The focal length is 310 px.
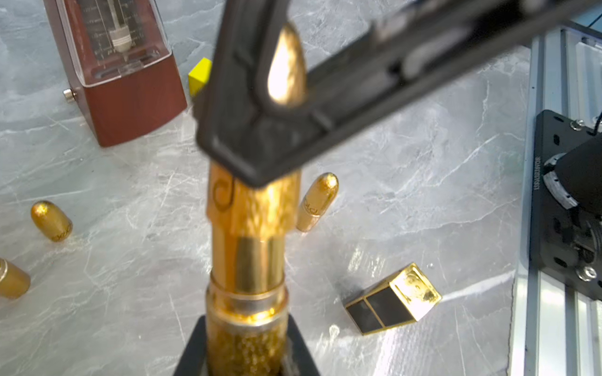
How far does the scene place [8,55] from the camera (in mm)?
280

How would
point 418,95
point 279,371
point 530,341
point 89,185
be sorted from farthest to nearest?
1. point 530,341
2. point 89,185
3. point 279,371
4. point 418,95

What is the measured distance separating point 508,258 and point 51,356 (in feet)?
1.221

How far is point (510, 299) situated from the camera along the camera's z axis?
30.8 centimetres

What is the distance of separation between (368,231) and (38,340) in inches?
10.38

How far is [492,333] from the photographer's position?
0.290 meters

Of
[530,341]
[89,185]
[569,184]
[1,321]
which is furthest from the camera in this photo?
[569,184]

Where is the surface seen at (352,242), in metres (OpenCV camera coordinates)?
(0.041, 0.042, 0.290)

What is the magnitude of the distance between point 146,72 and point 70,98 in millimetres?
109

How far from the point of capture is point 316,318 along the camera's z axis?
25.6 cm

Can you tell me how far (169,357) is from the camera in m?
0.217

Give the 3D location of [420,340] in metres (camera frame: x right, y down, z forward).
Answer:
(0.086, 0.105, 0.271)

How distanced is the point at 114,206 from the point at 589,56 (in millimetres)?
657

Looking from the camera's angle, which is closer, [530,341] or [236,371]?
[236,371]

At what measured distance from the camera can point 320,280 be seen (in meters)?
0.269

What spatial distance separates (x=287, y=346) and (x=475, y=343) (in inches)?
10.18

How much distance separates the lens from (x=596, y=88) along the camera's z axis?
0.480m

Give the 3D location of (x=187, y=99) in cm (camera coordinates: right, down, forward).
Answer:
(-12.1, -8.8, 31.2)

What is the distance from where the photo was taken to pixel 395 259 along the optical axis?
0.967 ft

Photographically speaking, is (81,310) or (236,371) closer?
(236,371)

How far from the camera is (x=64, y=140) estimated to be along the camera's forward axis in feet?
0.846

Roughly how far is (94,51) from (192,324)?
0.668 ft

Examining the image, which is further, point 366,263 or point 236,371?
point 366,263
